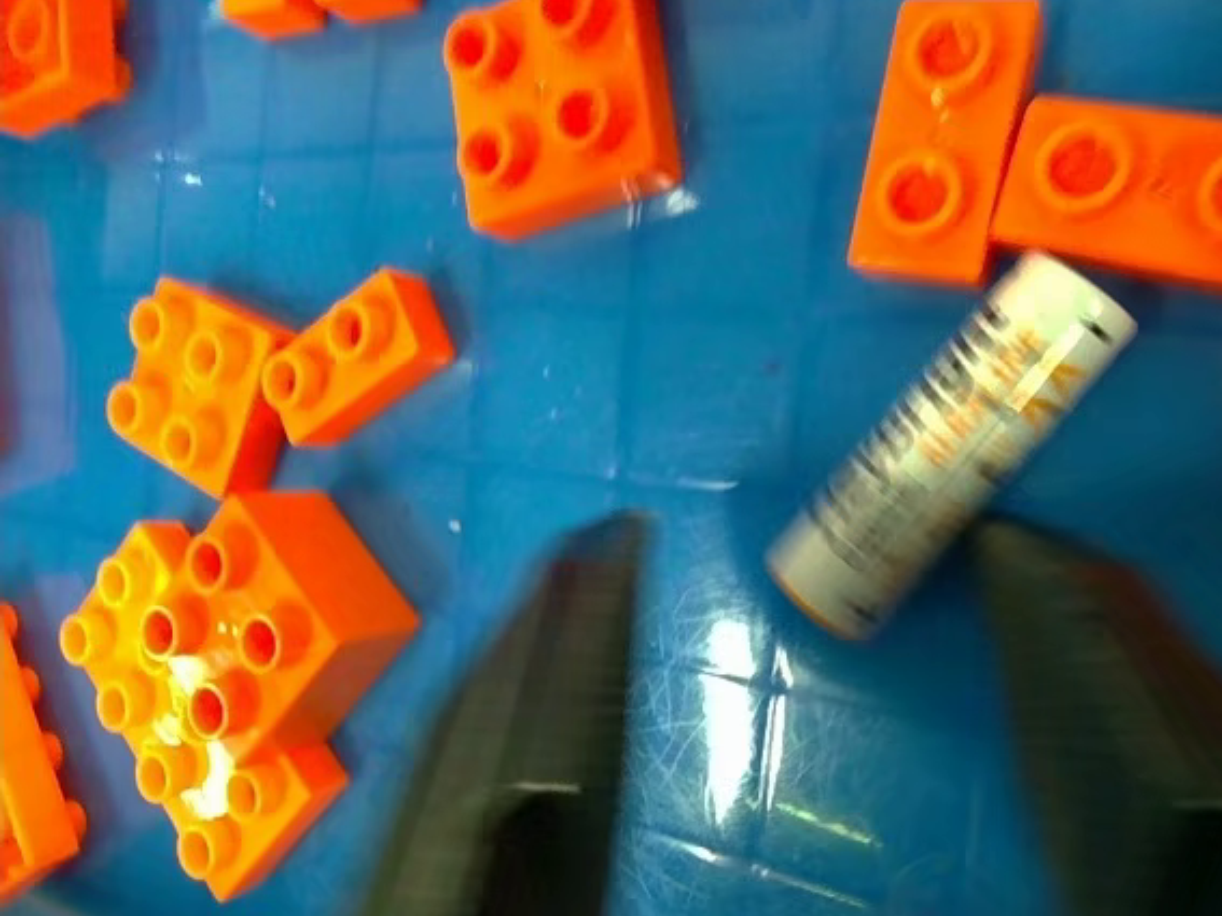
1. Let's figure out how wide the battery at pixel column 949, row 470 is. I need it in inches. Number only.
0.6
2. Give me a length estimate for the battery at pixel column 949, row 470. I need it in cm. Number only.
5.1
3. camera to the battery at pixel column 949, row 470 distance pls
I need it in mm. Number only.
101
